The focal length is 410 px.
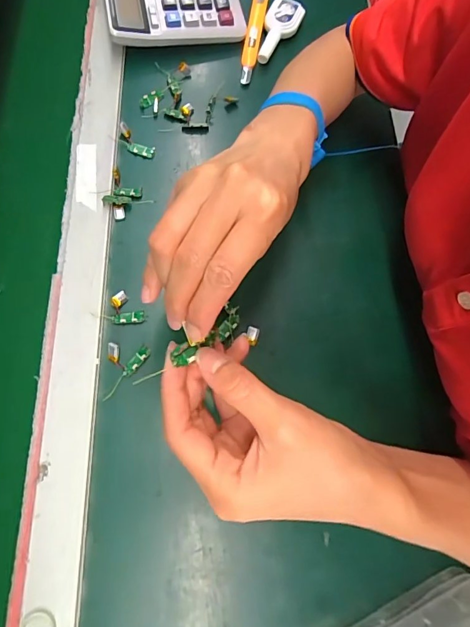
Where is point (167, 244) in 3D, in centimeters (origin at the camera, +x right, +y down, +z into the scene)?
(-3.6, -3.8, 20.5)

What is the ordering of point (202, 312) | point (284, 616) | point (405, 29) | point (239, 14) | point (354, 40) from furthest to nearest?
point (239, 14) → point (284, 616) → point (354, 40) → point (405, 29) → point (202, 312)

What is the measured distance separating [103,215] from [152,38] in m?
0.202

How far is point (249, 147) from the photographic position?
0.238 meters

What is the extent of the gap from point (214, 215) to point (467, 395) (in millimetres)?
210

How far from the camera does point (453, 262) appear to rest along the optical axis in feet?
0.970

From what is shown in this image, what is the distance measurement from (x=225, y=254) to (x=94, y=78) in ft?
1.054

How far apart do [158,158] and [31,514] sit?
32.2 centimetres

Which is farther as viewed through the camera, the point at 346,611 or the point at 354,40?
the point at 346,611

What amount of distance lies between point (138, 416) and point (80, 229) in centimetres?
17.7

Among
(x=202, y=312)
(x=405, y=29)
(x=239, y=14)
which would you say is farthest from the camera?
(x=239, y=14)

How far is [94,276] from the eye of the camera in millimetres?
375

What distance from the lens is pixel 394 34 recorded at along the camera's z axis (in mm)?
286

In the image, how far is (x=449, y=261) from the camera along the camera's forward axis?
0.986 feet

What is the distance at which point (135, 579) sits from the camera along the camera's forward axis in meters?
0.347

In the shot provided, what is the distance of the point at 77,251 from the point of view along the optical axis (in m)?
0.375

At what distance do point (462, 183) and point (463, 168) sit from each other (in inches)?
0.40

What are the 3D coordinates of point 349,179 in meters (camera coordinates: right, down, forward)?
(0.113, -0.142, 0.407)

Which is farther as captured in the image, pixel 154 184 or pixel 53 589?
pixel 154 184

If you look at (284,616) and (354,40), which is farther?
(284,616)

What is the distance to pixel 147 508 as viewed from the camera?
35.7cm

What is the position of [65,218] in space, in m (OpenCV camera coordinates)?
(-0.167, -0.097, 0.378)

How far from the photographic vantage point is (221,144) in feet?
1.344
